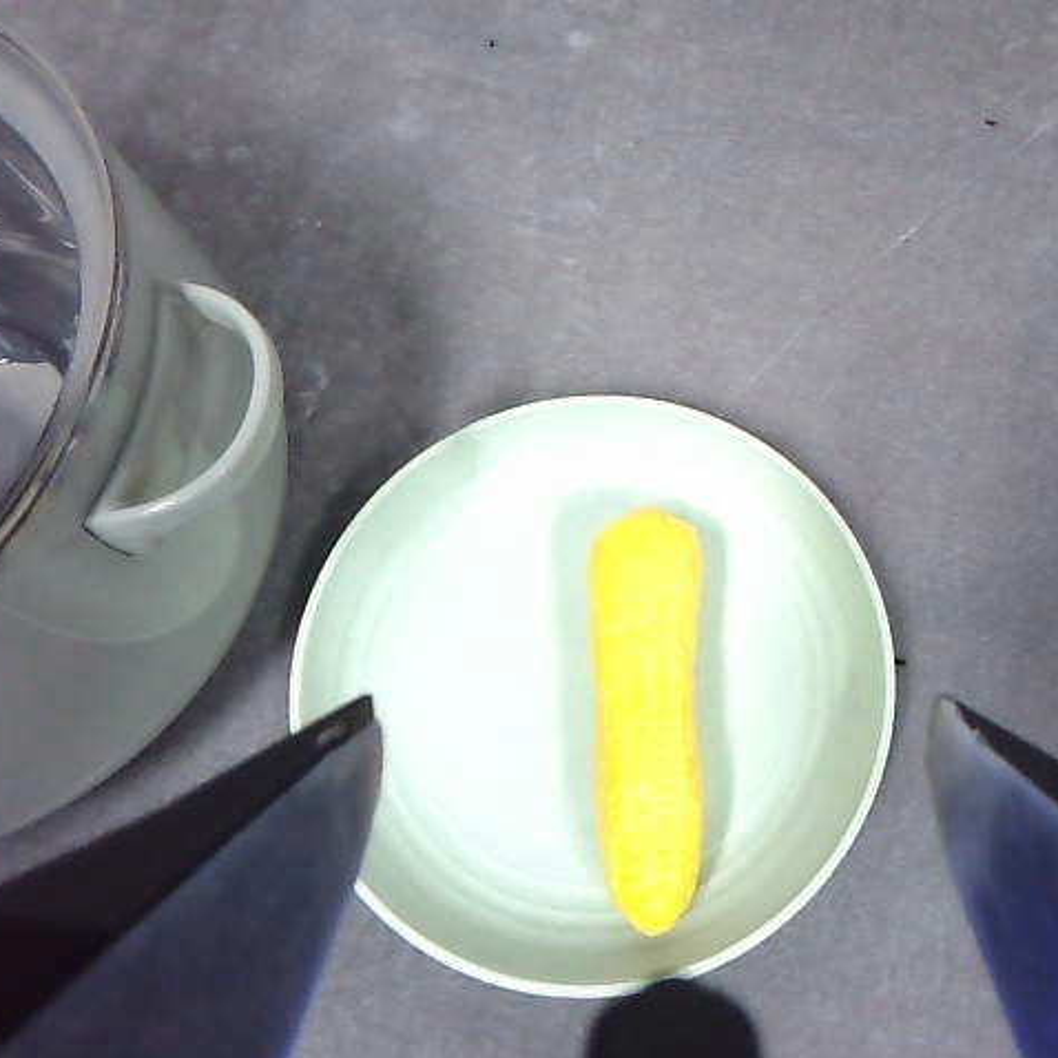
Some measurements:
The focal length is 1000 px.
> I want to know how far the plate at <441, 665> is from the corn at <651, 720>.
around 0.088 meters
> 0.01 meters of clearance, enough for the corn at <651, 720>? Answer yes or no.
no
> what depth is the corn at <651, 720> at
around 0.316 meters
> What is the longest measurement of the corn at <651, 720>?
around 0.135 meters
